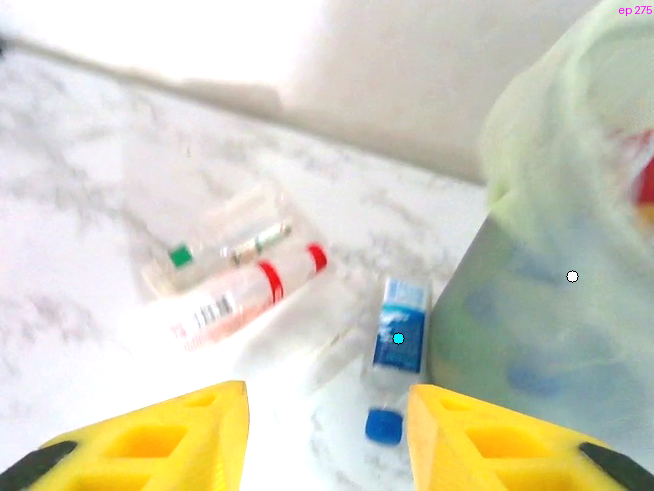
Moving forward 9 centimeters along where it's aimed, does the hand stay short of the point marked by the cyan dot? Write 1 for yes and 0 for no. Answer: 1
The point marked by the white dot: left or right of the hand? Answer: right
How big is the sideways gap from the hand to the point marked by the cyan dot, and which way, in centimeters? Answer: right by 6.1 centimeters
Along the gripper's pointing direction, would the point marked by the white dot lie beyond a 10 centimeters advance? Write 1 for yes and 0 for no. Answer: 0
